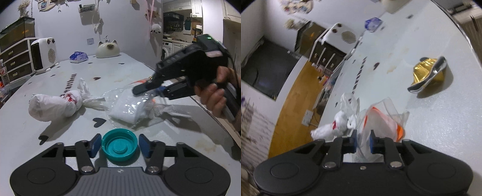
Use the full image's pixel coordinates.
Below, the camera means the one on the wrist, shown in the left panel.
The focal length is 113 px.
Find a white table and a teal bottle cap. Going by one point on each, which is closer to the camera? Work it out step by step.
White table: at (45, 135), depth ≈ 18.0 cm
Teal bottle cap: at (119, 147), depth ≈ 14.0 cm
Depths: 14.0 < 18.0
Closer: teal bottle cap
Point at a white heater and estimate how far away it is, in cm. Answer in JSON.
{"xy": [43, 54], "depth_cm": 52.1}
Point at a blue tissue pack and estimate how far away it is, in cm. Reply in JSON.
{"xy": [78, 57], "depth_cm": 63.6}
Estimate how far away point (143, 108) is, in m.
0.195
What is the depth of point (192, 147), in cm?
15.0
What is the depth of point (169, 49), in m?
2.189
